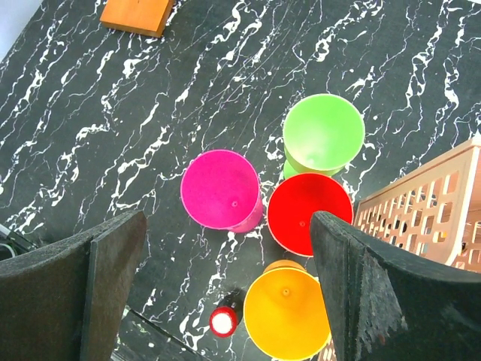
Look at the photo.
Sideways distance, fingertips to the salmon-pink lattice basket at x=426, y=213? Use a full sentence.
The lateral move that lines the hand up with the salmon-pink lattice basket at x=426, y=213 is 0.146 m right.

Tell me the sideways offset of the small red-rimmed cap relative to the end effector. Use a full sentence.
Seen from the wrist camera, the small red-rimmed cap is offset from the fingertips by 0.014 m left.

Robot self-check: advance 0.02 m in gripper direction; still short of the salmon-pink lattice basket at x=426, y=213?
yep

